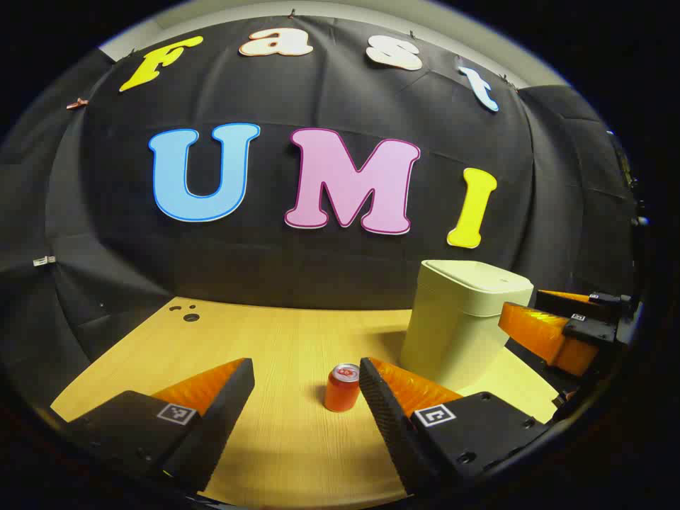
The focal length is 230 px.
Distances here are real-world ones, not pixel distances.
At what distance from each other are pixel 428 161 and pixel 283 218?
1.552 ft

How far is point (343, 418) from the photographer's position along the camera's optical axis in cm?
31.4

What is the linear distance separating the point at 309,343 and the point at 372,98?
0.804m

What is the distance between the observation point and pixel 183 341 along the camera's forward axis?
44.4 centimetres

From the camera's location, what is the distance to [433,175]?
613mm

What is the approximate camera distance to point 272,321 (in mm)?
634

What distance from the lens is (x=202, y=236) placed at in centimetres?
56.6

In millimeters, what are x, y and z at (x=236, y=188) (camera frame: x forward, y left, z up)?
(533, 269, 206)

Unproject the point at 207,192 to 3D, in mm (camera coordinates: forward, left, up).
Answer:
(517, 349, 198)

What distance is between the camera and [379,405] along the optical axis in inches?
3.91

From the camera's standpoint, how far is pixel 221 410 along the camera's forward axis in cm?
7.3

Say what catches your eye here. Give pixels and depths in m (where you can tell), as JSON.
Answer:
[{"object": "pale desktop bin", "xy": [460, 319], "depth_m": 0.312}, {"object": "wooden desktop", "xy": [277, 438]}, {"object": "orange pop can", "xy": [342, 387], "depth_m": 0.311}]

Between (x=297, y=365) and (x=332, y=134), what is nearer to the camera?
(x=297, y=365)

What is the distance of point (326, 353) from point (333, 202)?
1.475ft

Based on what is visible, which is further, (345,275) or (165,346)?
(345,275)

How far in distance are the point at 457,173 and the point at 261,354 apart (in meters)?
0.812

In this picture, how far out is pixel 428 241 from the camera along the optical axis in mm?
682
